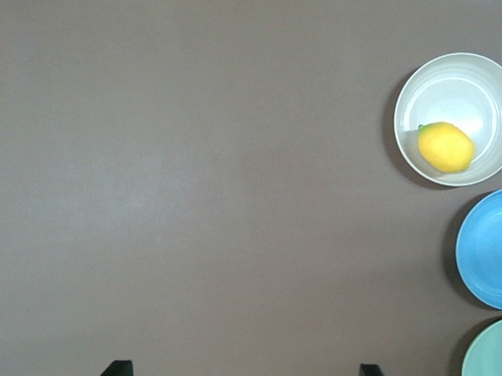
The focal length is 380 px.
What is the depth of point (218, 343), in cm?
63.2
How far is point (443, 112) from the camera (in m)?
0.591
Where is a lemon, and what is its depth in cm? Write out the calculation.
Location: (447, 147)
Edges: (418, 147), (473, 147)
Size in the image = 473 - 418 = 55 px
Actual size ≈ 7.6 cm
Depth = focal length * actual size / size in the image = 380 * 7.6 / 55 = 52.5 cm
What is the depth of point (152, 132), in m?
0.600
